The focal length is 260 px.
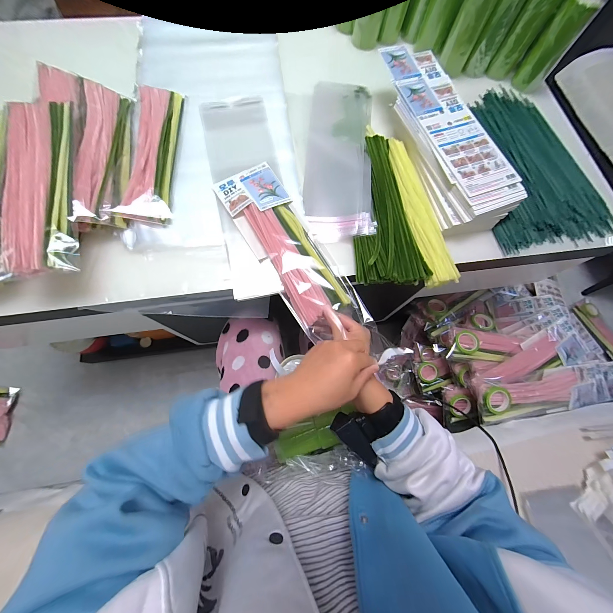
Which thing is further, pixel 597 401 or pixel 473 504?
pixel 597 401

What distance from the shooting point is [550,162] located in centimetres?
53.9

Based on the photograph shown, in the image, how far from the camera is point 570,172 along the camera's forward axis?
0.549 meters

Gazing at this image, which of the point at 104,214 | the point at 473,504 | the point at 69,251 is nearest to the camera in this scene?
the point at 473,504

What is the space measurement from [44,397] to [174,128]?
0.981 m

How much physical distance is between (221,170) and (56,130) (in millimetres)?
255

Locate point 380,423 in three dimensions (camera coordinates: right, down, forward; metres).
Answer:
(0.097, 0.153, 0.336)

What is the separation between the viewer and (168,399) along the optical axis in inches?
36.92

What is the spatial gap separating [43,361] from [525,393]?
1.465m

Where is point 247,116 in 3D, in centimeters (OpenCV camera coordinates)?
(-12.1, -39.3, 53.3)

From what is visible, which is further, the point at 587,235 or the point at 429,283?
the point at 587,235

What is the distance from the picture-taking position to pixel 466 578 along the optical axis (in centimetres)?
23.0

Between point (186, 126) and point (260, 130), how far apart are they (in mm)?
150

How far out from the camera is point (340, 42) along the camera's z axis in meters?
0.697

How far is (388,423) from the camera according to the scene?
33.1 cm

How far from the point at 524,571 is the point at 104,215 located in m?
0.660

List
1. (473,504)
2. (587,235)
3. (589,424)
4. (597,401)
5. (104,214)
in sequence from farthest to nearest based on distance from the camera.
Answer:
(597,401), (589,424), (587,235), (104,214), (473,504)

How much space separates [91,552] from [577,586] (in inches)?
14.52

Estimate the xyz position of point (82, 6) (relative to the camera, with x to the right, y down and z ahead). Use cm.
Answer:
(-129.8, -173.5, 149.1)

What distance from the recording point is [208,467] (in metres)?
0.240

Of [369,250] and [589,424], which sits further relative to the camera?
[589,424]

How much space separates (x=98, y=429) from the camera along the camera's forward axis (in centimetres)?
85.0

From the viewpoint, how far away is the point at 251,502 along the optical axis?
36.6 cm
